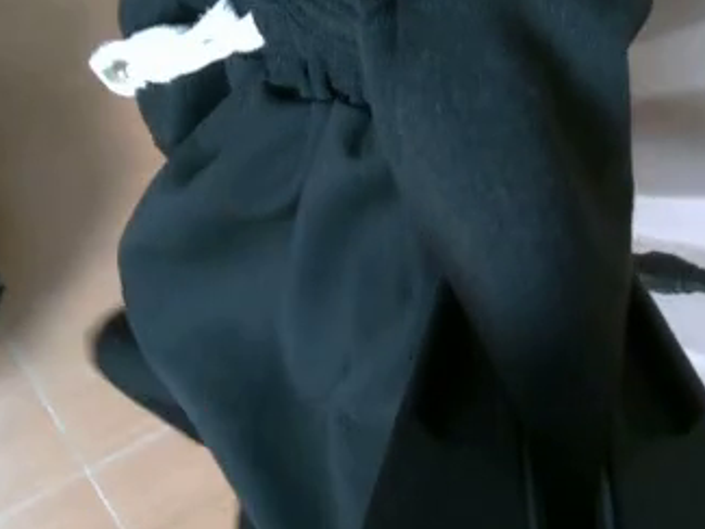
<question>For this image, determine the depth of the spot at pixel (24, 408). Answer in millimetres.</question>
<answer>roughly 1215mm</answer>
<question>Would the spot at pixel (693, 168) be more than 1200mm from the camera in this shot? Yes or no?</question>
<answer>no</answer>
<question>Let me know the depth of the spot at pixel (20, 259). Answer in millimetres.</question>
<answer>roughly 1185mm</answer>
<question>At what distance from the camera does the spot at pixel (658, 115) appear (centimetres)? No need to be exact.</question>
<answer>roughly 82cm</answer>
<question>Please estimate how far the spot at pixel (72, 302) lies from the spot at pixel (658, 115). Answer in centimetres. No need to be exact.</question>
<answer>roughly 94cm</answer>
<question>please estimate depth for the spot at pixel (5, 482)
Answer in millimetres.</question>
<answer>roughly 1220mm</answer>
